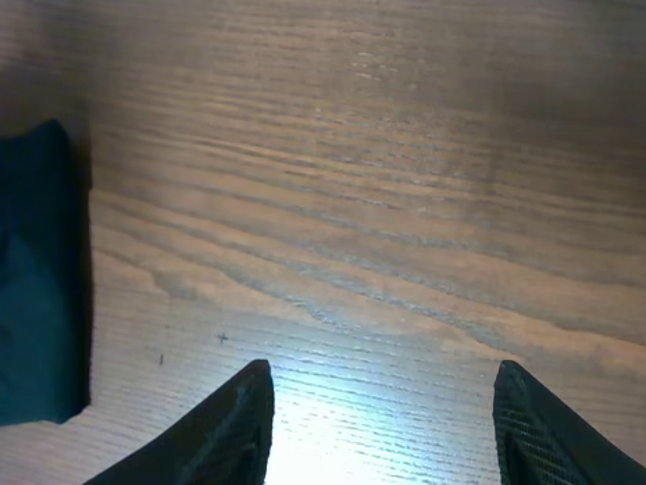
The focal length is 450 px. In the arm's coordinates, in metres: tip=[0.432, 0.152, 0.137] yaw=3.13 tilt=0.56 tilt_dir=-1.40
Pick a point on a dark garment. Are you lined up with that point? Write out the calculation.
Dark garment: pixel (6, 311)
Spot straight below the gripper: (414, 331)
Offset right in the picture ≈ -0.232 m
Offset up in the picture ≈ 0.006 m
Picture right, in the arm's axes = (cos(yaw), sin(yaw)) = (cos(3.13), sin(3.13)) = (-1.000, 0.012)
Picture up, in the arm's axes = (-sin(yaw), cos(yaw)) = (-0.012, -1.000)
Move = offset right × picture right + offset up × picture up = -0.232 × (-1.000, 0.012) + 0.006 × (-0.012, -1.000) = (0.232, -0.009) m
New position = tip + move = (0.432, 0.152) + (0.232, -0.009) = (0.664, 0.143) m
Length of the move = √(0.232² + (-0.009)²) = 0.232 m
Lined up (within 0.02 m)? 0.232 ≥ 0.02, so no
